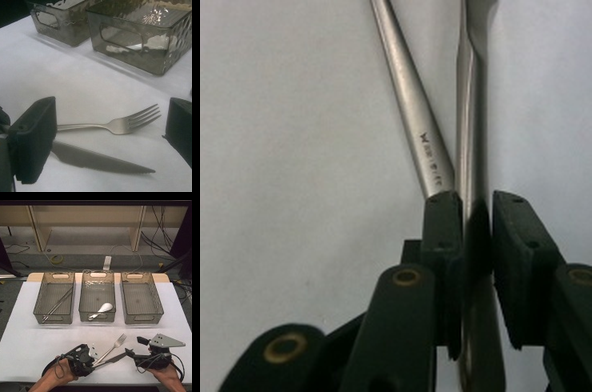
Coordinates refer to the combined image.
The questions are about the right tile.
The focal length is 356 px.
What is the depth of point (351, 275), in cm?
12.3
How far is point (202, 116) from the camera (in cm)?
12.8
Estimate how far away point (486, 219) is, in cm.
10.3
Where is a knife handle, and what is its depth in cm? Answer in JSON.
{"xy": [471, 122], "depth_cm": 11.6}
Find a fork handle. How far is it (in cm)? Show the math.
Location: (414, 105)
Endpoints: (398, 99), (425, 91)
Apparent size = √((425 - 398)² + (99 - 91)²) = 28 px
Actual size ≈ 1.0 cm
Distance = focal length · actual size / apparent size = 356 · 1.0 / 28 = 12.7 cm
